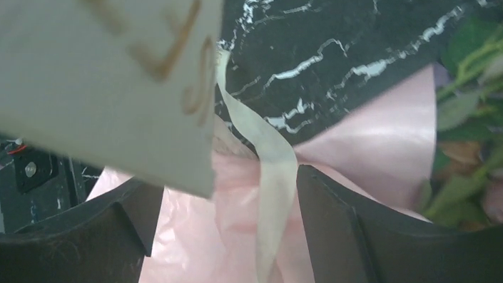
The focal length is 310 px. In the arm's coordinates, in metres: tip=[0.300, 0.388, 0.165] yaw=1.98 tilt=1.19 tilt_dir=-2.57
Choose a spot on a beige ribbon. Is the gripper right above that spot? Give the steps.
Beige ribbon: at (276, 217)
Spot straight below the gripper: (268, 185)
Error right in the picture ≈ 0.005 m
Error up in the picture ≈ -0.022 m
Picture right, in the arm's axes = (cos(yaw), sin(yaw)) = (cos(1.98), sin(1.98)) = (-0.398, 0.917)
Picture up, in the arm's axes = (-sin(yaw), cos(yaw)) = (-0.917, -0.398)
Move = error right * picture right + error up * picture up = 0.005 * (-0.398, 0.917) + (-0.022) * (-0.917, -0.398) = (0.018, 0.013) m
New position = tip + move = (0.300, 0.388) + (0.018, 0.013) = (0.318, 0.401) m
Distance to move = sqrt(0.018^2 + 0.013^2) = 0.022 m
Lined up (within 0.02 m)? 0.022 >= 0.02, so no
